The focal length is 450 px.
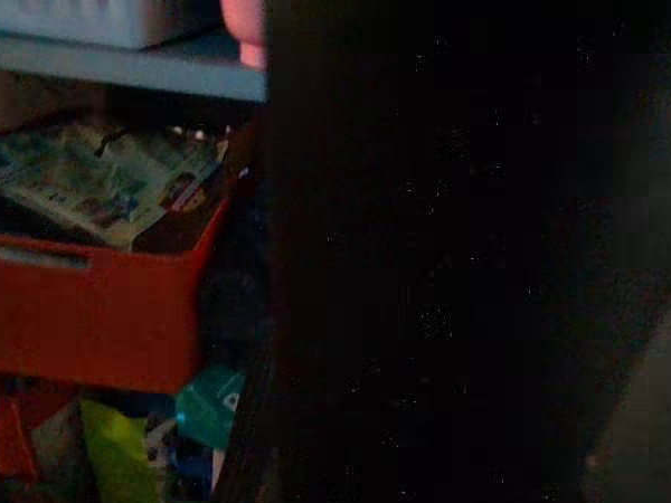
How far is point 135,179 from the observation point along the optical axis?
0.460 meters

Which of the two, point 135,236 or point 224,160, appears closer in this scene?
point 135,236

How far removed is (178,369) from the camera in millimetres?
429

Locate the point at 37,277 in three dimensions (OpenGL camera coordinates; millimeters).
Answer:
(-243, -21, -362)

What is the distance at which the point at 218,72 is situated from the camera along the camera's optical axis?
0.280 metres

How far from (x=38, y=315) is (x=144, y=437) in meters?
0.233

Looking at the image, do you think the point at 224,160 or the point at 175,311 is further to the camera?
the point at 224,160

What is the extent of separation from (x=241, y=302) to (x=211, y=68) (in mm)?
208

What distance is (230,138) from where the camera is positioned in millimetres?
504

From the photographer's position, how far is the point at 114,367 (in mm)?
435

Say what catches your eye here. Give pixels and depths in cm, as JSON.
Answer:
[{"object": "orange bin", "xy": [92, 306], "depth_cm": 38.0}]

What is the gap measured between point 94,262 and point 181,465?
13.96 inches

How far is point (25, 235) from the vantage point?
40.8cm

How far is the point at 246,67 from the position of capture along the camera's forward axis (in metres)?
0.279

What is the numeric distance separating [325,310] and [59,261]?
0.375m

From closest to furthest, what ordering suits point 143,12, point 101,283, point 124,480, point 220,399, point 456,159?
point 456,159 → point 143,12 → point 101,283 → point 220,399 → point 124,480

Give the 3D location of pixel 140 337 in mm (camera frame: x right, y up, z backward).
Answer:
(-174, -76, -401)

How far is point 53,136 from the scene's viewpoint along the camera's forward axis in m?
0.481
